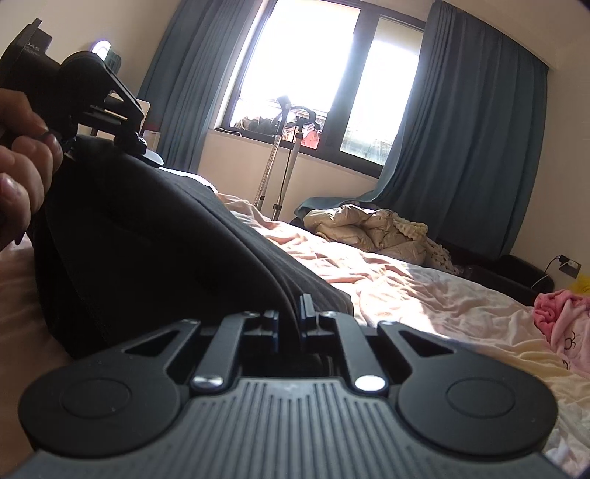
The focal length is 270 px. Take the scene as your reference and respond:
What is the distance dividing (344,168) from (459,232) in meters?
0.93

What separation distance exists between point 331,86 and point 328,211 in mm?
1116

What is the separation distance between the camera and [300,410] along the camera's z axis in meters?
0.05

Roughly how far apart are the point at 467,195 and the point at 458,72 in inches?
34.68

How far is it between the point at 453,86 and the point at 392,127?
565 mm

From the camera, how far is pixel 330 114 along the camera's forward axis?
1840mm

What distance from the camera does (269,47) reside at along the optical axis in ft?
6.04

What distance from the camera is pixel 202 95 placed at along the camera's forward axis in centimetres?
171.5

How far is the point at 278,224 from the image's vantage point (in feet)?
1.98

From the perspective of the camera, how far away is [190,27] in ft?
5.30

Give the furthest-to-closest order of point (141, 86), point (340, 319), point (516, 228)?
point (141, 86) → point (516, 228) → point (340, 319)

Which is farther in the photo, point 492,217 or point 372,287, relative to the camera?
point 492,217

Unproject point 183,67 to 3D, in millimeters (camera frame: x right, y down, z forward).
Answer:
(-796, -1282, 1693)

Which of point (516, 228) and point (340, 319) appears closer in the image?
point (340, 319)

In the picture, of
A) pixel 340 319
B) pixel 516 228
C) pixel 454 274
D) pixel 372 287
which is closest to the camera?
pixel 340 319

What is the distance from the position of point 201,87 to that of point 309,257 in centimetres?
176.0

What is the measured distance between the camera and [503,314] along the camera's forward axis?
52.3 cm

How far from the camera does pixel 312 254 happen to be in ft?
1.75

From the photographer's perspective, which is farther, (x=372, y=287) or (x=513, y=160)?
(x=513, y=160)

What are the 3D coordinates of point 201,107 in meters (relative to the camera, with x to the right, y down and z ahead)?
(-0.621, -0.922, 1.731)

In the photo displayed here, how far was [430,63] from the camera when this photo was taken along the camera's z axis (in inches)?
55.61

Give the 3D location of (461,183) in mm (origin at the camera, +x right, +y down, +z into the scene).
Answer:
(1173, -365, 1587)

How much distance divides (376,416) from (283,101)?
158.5cm
